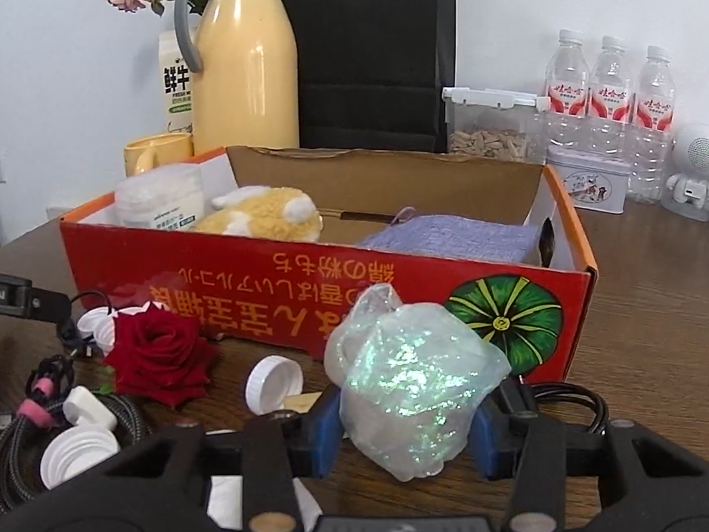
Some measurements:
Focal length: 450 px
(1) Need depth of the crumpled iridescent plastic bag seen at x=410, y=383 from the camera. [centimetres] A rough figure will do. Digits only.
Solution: 12
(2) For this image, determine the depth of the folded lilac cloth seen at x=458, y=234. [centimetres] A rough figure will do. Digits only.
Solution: 30
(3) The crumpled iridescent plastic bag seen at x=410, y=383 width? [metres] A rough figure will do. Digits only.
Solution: 0.05
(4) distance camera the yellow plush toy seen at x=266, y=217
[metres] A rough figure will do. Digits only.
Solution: 0.29
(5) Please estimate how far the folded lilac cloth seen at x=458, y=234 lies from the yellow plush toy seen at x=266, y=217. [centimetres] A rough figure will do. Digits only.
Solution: 13
